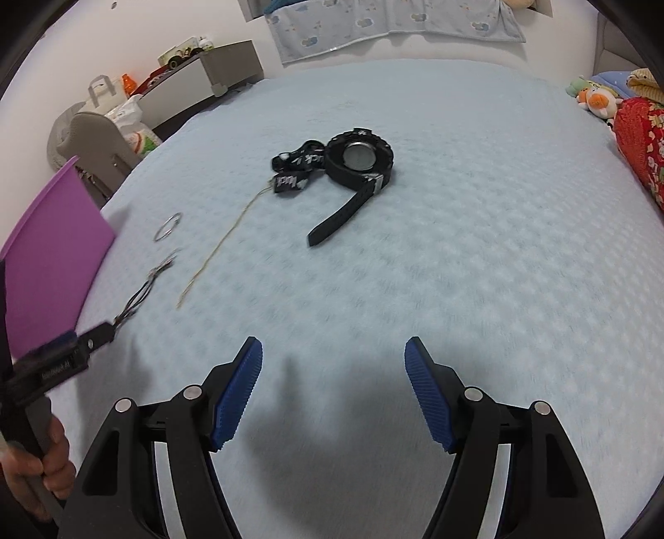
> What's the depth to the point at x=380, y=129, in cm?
30.5 centimeters
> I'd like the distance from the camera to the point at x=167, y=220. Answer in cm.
29.9 centimeters
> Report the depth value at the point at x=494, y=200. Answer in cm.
19.0 centimeters
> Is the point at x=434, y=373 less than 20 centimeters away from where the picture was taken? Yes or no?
yes
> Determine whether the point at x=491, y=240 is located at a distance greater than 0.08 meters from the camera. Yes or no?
yes
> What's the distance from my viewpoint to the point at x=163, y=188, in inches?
15.2 inches
